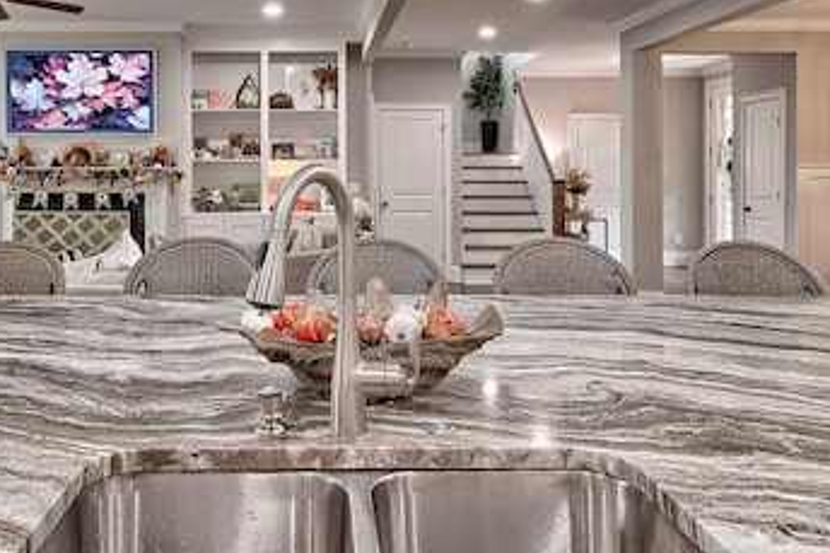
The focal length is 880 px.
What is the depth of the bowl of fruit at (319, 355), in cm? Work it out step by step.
Edges: (255, 350), (504, 325)
Real size ≈ 37.8 cm
Apparent size = sqrt((504 - 255)^2 + (350 - 325)^2) = 250 px
Distance = focal length * real size / apparent size = 880 * 37.8 / 250 = 133.1 cm
